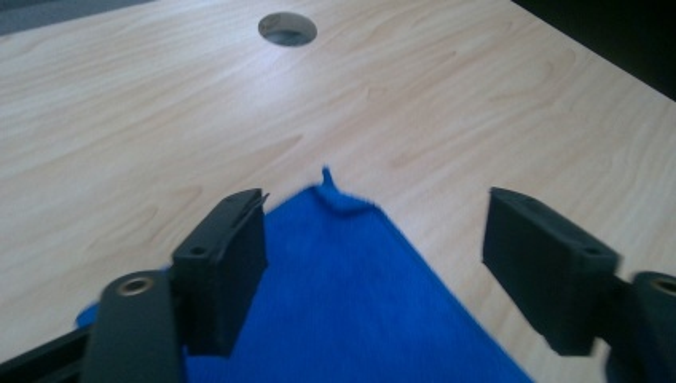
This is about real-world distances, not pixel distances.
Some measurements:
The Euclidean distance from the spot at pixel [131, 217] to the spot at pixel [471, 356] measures 187 millimetres.
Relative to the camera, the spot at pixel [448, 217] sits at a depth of 213 millimetres.
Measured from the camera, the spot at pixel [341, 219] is 193 millimetres away.
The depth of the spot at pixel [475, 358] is 166 millimetres.
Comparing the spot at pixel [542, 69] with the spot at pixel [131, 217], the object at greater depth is the spot at pixel [542, 69].
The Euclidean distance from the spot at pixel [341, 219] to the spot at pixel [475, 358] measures 95 millimetres.
